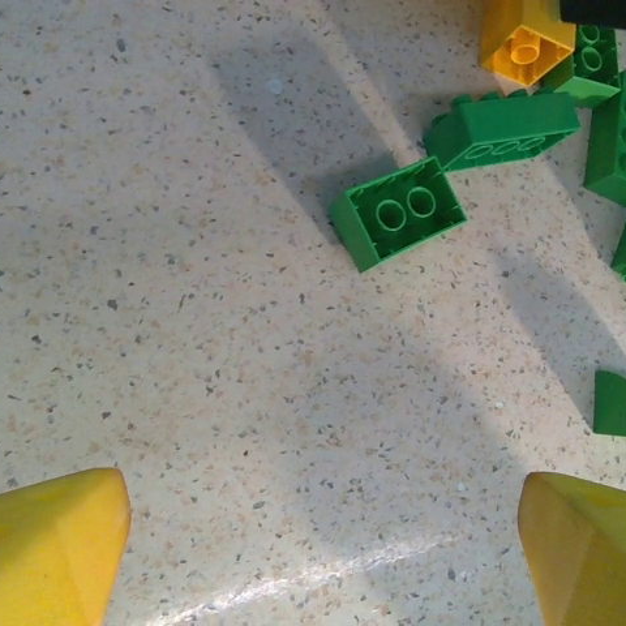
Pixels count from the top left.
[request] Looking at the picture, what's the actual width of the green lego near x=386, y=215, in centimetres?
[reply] 3.1 cm
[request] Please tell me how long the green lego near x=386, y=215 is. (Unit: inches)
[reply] 2.0 in
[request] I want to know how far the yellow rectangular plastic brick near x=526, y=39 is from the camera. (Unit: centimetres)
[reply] 23.9 cm
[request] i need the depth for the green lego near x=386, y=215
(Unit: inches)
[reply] 8.3 in
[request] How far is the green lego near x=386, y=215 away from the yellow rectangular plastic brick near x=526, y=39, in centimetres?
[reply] 11.7 cm
